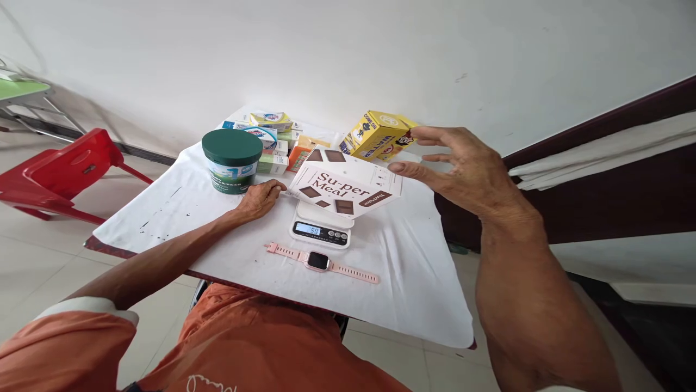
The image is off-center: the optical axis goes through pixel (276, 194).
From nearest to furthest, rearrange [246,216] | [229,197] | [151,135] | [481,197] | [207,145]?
[481,197]
[207,145]
[246,216]
[229,197]
[151,135]

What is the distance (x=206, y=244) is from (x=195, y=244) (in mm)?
20

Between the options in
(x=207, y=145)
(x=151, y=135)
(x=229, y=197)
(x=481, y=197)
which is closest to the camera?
(x=481, y=197)

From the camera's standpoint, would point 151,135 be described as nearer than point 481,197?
No

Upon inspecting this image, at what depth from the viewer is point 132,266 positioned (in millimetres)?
239

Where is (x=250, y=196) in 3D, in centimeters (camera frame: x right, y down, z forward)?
(-5.0, 0.6, 33.8)

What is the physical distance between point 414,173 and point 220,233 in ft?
0.982

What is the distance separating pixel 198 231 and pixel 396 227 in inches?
18.14

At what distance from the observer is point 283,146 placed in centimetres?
44.2

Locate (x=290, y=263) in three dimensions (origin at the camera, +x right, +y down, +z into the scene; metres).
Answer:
(0.026, 0.174, 0.334)

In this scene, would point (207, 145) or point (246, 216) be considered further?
point (246, 216)

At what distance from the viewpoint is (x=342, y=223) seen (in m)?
0.379

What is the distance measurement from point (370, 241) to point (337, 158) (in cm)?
27.1

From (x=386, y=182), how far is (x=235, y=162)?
0.252 metres

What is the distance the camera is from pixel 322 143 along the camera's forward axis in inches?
16.97

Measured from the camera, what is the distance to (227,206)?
389mm

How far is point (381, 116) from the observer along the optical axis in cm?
47.5

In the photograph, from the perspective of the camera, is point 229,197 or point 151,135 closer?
point 229,197

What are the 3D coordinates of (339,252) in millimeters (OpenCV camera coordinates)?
(132, 162, 366)

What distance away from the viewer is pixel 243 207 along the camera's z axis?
32.7cm

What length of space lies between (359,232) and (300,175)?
0.783 feet

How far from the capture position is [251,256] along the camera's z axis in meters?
0.328

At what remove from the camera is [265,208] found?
0.332 metres
